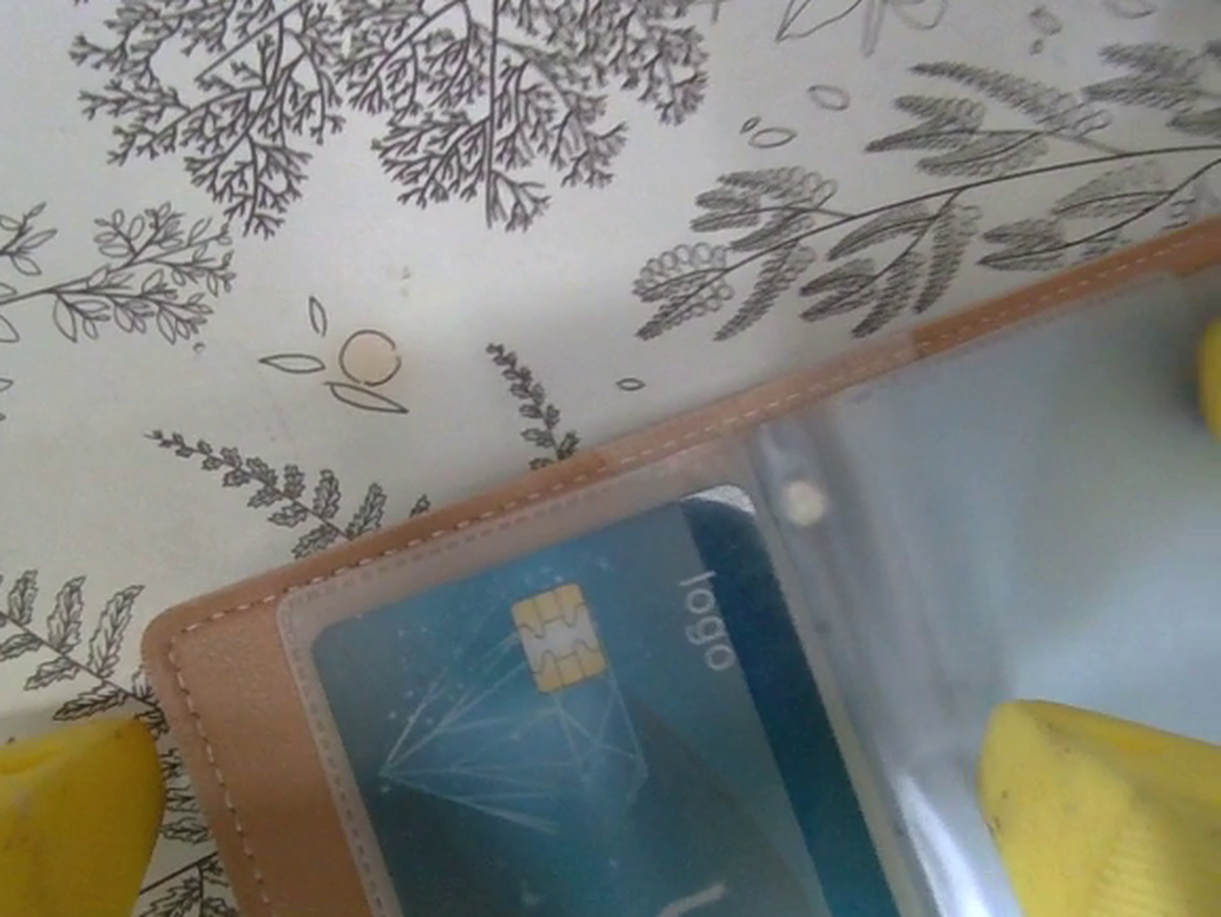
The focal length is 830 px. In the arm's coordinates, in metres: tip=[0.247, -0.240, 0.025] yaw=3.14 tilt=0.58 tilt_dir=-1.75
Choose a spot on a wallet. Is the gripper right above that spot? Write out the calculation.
Wallet: pixel (655, 698)
Where the gripper would land: (559, 736)
Gap right in the picture ≈ 0.012 m
Gap up in the picture ≈ 0.004 m
Picture right, in the arm's axes = (cos(yaw), sin(yaw)) = (cos(3.14), sin(3.14)) = (-1.000, 0.002)
Picture up, in the arm's axes = (-sin(yaw), cos(yaw)) = (-0.002, -1.000)
Move = gap right × picture right + gap up × picture up = 0.012 × (-1.000, 0.002) + 0.004 × (-0.002, -1.000) = (-0.012, -0.004) m
Target = tip + move = (0.247, -0.240) + (-0.012, -0.004) = (0.235, -0.244) m
Distance to move = √((-0.012)² + (-0.004)²) = 0.013 m
Lined up (within 0.02 m)? 0.013 < 0.02, so yes
